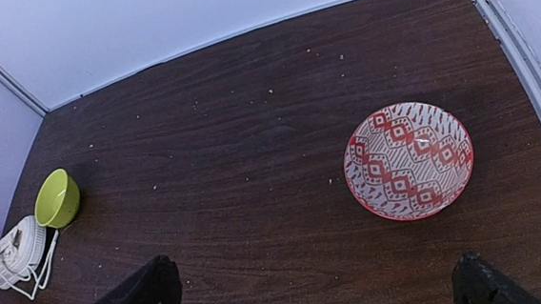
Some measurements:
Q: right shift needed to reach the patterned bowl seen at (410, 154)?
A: Yep.
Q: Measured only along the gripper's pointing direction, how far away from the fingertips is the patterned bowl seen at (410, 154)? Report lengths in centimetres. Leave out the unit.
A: 21.1
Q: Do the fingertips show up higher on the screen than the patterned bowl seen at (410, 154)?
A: Nope.
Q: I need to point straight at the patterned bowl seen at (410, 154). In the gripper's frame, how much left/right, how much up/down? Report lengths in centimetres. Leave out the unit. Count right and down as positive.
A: [10.1, 8.9]
